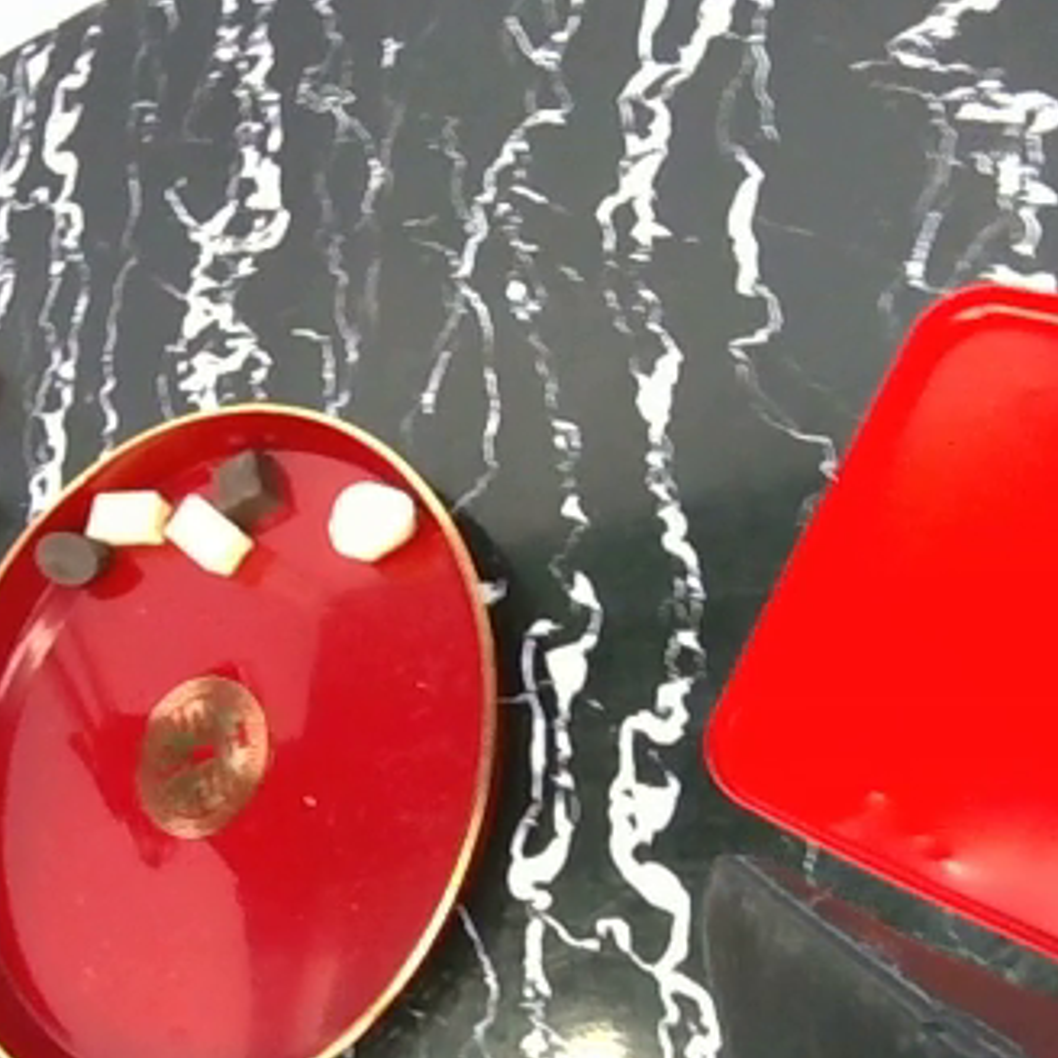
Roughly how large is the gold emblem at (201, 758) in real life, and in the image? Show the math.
Physical size ≈ 6.9 cm
Edge pixels: (201, 678), (201, 837)
Apparent size = 837 - 678 = 159 px
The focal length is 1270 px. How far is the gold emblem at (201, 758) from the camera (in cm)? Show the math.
Distance from the camera = focal length * physical size / apparent size = 1270 * 6.9 / 159 = 55.1 cm
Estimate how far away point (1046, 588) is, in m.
0.380
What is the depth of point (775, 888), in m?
0.127
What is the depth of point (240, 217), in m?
0.617
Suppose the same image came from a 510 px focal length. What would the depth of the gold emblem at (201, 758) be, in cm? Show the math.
Distance from the camera = focal length * physical size / apparent size = 510 * 6.9 / 159 = 22.1 cm
